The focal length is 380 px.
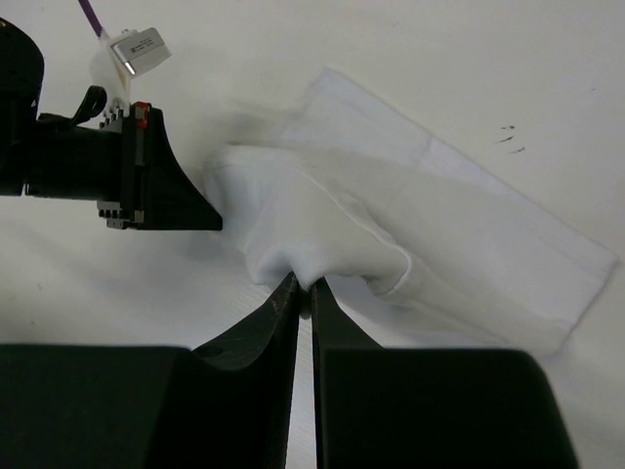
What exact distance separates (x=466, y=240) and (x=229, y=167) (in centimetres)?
21.1

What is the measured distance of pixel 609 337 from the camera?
0.911 ft

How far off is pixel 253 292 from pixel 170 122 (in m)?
0.223

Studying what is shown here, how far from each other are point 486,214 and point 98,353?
326 mm

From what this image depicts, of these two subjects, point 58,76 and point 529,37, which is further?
point 58,76

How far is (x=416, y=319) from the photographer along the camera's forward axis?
1.032ft

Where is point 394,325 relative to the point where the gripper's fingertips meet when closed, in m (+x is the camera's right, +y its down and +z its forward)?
(0.066, 0.059, 0.170)

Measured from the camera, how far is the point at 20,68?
0.671 ft

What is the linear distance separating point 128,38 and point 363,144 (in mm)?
209

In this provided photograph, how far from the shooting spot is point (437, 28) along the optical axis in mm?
370

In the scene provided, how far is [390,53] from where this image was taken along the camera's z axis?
0.378 m

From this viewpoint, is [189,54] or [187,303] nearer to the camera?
[187,303]

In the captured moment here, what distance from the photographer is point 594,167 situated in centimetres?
30.5

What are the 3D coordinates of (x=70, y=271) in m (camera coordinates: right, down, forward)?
(-0.283, 0.044, 0.428)

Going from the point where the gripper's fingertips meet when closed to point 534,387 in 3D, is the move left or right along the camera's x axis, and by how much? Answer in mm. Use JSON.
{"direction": "right", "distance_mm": 24}

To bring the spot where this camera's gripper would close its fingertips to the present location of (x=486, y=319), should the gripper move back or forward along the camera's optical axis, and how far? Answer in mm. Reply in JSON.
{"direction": "forward", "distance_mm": 152}

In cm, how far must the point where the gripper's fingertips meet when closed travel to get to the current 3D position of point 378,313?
18.9

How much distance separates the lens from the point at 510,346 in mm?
293

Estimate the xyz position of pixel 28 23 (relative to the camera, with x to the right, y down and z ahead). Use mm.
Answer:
(-420, -298, 546)

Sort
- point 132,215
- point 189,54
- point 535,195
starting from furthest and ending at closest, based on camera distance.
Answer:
point 189,54
point 535,195
point 132,215

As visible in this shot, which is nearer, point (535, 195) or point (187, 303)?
point (535, 195)

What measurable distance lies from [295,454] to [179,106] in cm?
42.1

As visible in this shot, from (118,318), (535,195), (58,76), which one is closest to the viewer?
(535,195)

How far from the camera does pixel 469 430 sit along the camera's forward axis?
0.030 m

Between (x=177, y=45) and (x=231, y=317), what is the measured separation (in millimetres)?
332

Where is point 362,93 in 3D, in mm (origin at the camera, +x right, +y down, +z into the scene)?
(41, -136, 375)

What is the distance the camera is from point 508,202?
31.6cm
